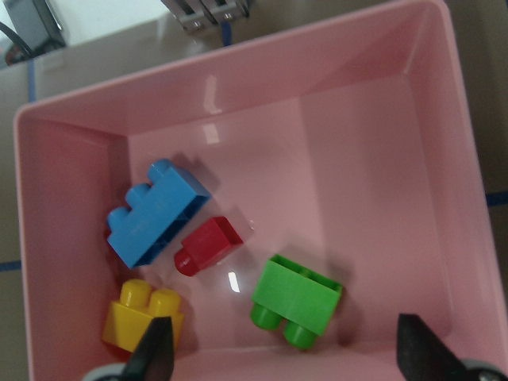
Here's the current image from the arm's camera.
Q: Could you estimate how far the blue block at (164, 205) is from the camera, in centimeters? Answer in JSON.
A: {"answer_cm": 32.3}
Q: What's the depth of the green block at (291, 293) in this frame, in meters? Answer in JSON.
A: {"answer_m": 0.297}
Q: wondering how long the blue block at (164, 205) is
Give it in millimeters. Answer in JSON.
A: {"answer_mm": 97}
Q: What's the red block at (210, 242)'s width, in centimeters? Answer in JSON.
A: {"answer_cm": 3.3}
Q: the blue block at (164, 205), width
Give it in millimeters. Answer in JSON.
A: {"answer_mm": 60}
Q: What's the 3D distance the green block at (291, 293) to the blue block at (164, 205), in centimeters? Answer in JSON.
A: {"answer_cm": 13.1}
